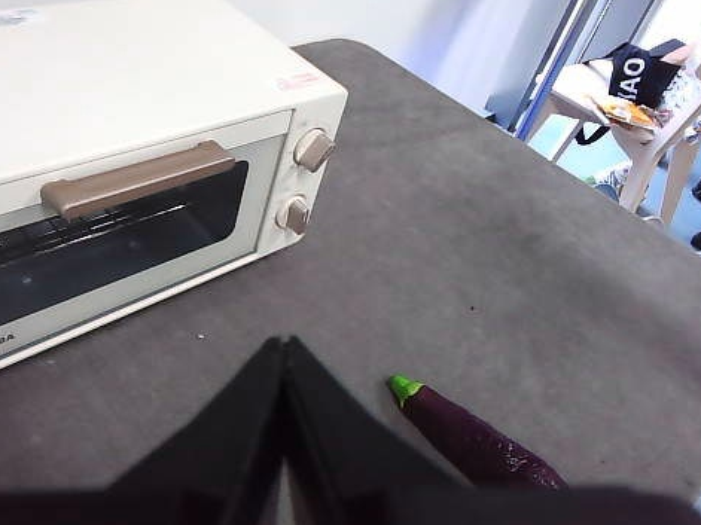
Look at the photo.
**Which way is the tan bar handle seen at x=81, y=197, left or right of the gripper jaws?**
Left

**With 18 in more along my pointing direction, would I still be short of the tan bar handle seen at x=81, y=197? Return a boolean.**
False

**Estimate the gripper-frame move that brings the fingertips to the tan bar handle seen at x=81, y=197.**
4.9 in left, then 2.3 in down, then 11.4 in forward

